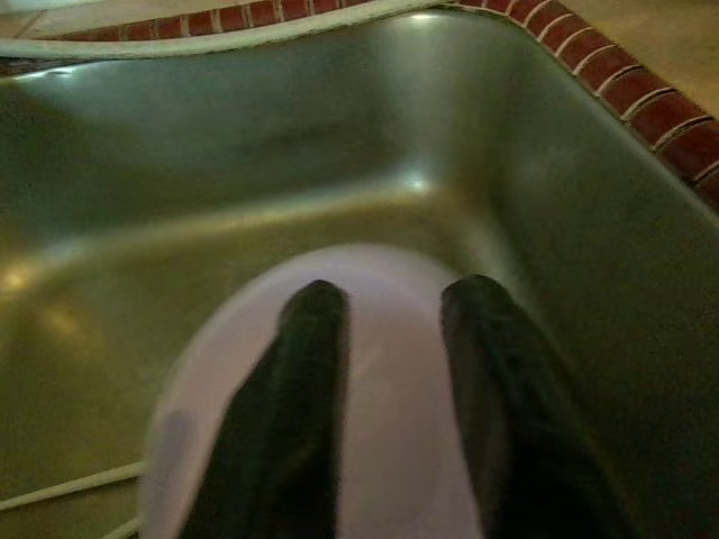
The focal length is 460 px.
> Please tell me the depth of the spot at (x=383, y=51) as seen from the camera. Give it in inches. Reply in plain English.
The camera sees the spot at (x=383, y=51) at a depth of 10.1 in.
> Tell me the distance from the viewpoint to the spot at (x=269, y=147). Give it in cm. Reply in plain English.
Seen from the camera, the spot at (x=269, y=147) lies at a depth of 29.6 cm.
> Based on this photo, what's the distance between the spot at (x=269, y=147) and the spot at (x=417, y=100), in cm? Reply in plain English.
A string stretched from the spot at (x=269, y=147) to the spot at (x=417, y=100) would measure 10.0 cm.
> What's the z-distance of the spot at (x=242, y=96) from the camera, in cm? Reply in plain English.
The spot at (x=242, y=96) appears at a camera distance of 26.8 cm.
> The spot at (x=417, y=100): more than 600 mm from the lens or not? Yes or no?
No.
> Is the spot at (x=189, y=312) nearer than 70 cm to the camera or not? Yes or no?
Yes.
